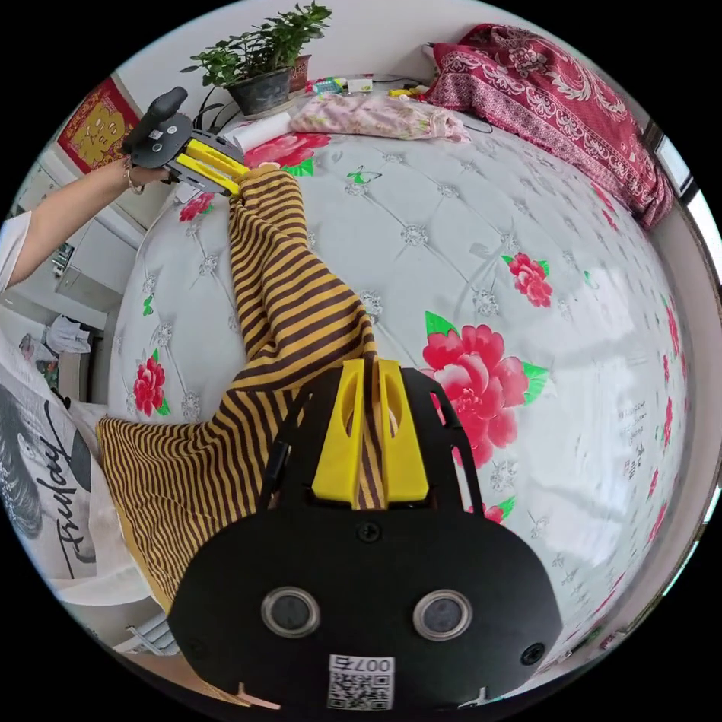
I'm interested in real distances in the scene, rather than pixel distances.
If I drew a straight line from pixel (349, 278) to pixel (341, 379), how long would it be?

12.5 centimetres

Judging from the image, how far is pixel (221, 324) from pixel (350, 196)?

20.6 centimetres

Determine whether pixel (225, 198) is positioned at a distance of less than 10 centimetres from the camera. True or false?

false

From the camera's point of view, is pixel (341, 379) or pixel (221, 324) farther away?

pixel (221, 324)

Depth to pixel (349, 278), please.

19.2 centimetres

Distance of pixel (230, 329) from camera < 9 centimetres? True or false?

false

